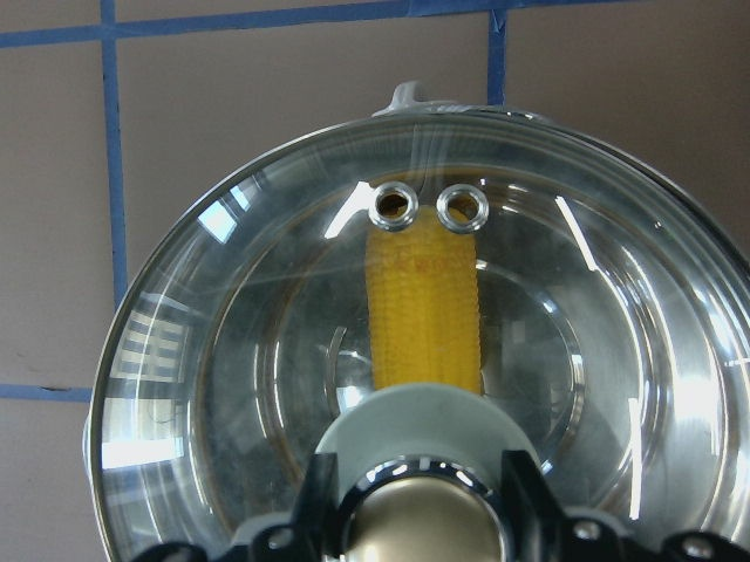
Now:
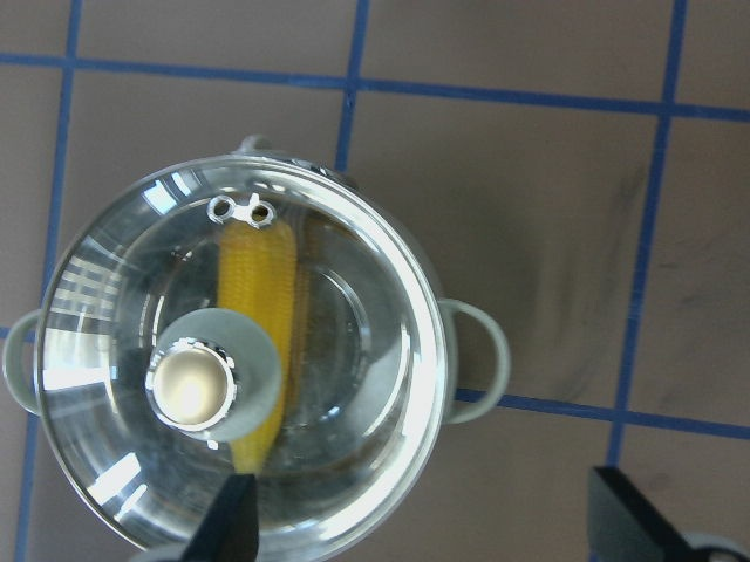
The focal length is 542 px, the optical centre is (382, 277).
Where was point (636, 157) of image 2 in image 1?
out of view
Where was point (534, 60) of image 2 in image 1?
out of view
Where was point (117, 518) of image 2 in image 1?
out of view
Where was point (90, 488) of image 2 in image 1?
out of view
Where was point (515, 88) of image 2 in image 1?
out of view
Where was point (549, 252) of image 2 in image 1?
out of view
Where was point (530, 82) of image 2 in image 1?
out of view
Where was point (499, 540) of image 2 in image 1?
out of view
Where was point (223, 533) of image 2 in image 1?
on the gripper
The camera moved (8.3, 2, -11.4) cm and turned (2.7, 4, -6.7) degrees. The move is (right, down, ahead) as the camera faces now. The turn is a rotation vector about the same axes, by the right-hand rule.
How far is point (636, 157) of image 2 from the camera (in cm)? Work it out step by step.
In image 1: out of view, so can't triangulate
Depth by eye ≈ 39.8 cm
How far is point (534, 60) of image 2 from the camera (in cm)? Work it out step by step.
In image 1: out of view, so can't triangulate
Depth by eye ≈ 40.4 cm
